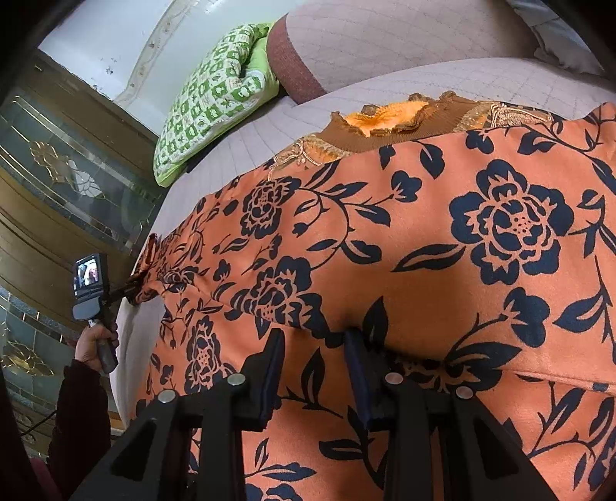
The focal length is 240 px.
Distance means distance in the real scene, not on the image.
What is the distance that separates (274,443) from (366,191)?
0.170m

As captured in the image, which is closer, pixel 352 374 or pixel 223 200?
pixel 352 374

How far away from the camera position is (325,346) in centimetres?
12.7

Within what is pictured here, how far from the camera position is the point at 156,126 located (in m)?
0.827

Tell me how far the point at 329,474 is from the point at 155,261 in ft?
1.530

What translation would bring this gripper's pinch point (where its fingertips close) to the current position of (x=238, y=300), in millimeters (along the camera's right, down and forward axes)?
(-60, -14, 53)

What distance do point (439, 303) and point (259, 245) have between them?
5.72 inches

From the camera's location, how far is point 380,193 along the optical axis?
146 mm

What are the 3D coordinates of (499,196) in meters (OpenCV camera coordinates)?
(0.104, -0.042, 0.097)

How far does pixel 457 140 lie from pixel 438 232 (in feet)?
0.232

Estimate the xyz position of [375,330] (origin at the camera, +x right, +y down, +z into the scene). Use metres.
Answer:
(0.032, 0.029, 0.113)

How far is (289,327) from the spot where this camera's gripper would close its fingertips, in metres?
0.022

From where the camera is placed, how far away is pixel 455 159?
0.386ft

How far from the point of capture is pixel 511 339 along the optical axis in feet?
0.234

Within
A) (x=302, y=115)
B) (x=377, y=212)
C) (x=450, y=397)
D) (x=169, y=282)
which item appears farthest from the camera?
(x=302, y=115)

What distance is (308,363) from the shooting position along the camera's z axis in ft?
0.418

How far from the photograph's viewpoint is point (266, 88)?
36.9 cm

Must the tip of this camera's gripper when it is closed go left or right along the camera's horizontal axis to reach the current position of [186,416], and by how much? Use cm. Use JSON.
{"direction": "left", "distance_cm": 4.3}

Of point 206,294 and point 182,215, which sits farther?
point 182,215

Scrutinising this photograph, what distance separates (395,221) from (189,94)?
59.9 cm

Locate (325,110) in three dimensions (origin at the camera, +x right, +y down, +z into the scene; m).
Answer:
(0.020, -0.236, 0.292)

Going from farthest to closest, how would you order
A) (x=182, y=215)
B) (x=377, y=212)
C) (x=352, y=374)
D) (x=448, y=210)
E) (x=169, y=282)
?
(x=182, y=215) → (x=169, y=282) → (x=377, y=212) → (x=448, y=210) → (x=352, y=374)

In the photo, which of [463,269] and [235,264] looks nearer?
[463,269]

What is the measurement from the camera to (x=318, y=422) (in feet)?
0.350

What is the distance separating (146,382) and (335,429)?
0.808 feet

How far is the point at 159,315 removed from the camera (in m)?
0.289

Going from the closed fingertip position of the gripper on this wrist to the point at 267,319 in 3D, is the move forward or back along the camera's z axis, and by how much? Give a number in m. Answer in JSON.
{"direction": "forward", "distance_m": 0.028}
